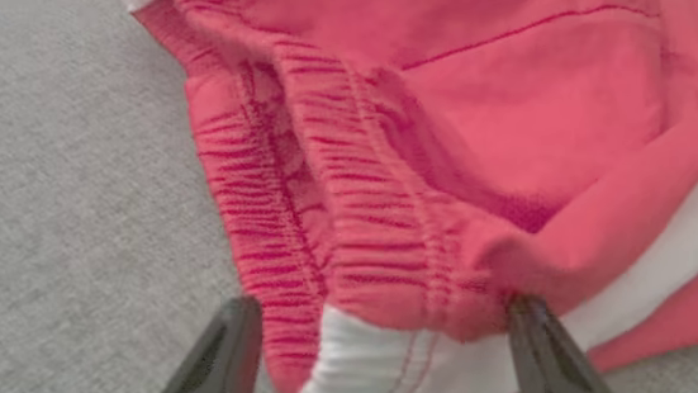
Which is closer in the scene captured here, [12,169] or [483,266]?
[483,266]

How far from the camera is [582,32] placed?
0.176m

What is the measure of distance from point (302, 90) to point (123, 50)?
0.378ft

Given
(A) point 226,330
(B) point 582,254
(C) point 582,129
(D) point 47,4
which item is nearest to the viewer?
(A) point 226,330

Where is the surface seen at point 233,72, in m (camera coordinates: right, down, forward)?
(-0.027, -0.029, 0.155)

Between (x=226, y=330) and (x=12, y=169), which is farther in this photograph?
(x=12, y=169)

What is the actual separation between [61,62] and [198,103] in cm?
8.2

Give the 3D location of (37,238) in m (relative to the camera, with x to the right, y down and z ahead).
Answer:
(-0.072, 0.010, 0.147)

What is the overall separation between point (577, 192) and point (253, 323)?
8.2 centimetres

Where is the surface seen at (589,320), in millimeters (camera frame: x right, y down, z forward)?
(51, 26, 126)

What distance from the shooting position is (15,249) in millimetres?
145

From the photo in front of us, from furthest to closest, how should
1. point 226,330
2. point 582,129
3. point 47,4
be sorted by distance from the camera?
point 47,4, point 582,129, point 226,330

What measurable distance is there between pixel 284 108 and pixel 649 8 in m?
0.118

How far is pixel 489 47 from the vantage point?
0.567ft

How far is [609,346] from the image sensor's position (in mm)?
131

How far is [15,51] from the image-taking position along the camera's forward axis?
8.50 inches

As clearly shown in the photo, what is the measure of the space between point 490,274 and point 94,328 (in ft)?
0.270

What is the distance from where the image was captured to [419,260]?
10.1 cm

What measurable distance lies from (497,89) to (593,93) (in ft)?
0.085

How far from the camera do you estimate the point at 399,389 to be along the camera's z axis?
3.99 inches

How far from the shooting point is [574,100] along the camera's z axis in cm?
16.5

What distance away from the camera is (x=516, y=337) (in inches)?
3.70
